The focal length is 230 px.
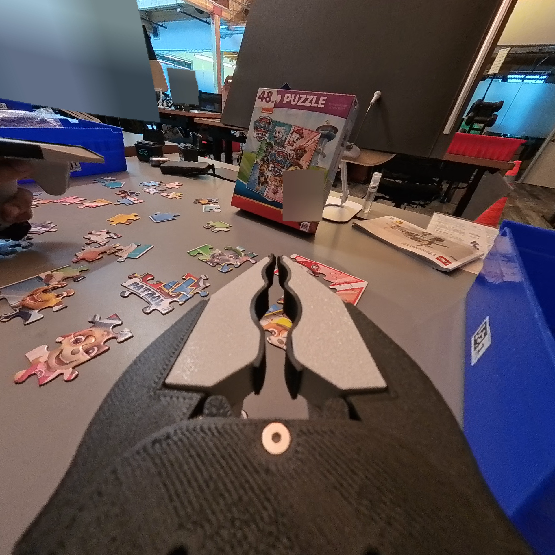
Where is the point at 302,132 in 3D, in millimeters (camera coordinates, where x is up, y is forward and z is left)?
(242, 388, -41)

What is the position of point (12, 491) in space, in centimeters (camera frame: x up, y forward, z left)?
(-11.5, 12.6, 14.3)

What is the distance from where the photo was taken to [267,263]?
0.121 m

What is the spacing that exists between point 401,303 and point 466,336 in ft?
0.229

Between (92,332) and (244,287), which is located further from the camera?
(92,332)

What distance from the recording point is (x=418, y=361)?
0.221 meters

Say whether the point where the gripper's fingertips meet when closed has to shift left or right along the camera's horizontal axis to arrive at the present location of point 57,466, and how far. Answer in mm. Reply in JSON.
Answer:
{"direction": "left", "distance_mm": 128}

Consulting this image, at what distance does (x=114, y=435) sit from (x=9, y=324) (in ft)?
0.849

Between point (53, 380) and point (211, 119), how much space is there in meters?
2.633

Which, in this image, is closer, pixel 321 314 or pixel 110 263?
pixel 321 314

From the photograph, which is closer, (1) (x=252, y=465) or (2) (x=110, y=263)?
(1) (x=252, y=465)

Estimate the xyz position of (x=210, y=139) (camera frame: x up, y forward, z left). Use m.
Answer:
(1.712, 2.894, 0.832)

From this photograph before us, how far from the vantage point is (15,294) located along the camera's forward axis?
24.0cm

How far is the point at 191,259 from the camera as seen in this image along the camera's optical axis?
0.327m

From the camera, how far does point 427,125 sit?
1.159 feet

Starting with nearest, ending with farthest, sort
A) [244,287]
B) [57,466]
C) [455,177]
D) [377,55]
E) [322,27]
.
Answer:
[244,287]
[57,466]
[377,55]
[322,27]
[455,177]

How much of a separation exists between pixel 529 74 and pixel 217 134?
21.512 ft

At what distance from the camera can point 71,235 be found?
1.138 feet

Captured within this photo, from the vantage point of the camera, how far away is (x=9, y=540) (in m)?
0.112

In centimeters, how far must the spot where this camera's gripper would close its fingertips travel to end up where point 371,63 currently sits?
43.7

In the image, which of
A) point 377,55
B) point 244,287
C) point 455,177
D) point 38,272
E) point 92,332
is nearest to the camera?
point 244,287

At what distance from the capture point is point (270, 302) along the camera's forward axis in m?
0.269

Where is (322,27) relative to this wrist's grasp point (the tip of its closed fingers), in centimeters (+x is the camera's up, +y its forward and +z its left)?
(43.2, 26.4, -8.1)

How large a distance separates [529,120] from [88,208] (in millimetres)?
7847

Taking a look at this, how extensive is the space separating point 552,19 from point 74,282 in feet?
24.250

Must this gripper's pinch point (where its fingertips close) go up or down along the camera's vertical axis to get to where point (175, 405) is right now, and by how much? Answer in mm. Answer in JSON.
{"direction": "down", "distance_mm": 47}

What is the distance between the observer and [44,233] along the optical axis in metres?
0.344
